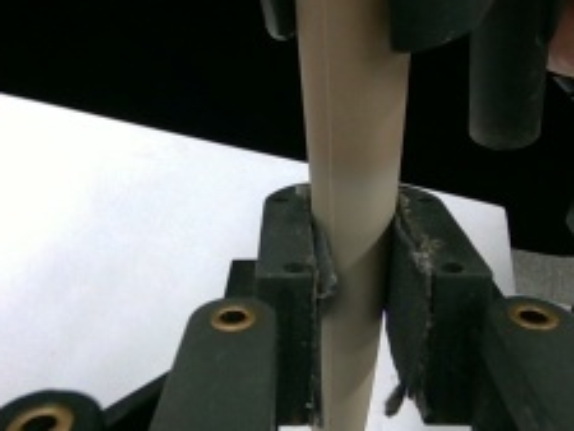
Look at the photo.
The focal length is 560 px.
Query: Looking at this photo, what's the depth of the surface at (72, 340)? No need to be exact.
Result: I'd estimate 33 cm.
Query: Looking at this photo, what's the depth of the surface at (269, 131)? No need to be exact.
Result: I'd estimate 121 cm.
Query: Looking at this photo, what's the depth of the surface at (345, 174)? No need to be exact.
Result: I'd estimate 8 cm.
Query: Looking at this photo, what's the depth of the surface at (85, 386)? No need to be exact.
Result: I'd estimate 31 cm.
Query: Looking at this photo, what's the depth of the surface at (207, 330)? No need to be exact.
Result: I'd estimate 7 cm.
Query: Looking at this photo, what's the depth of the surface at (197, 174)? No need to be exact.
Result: I'd estimate 47 cm.
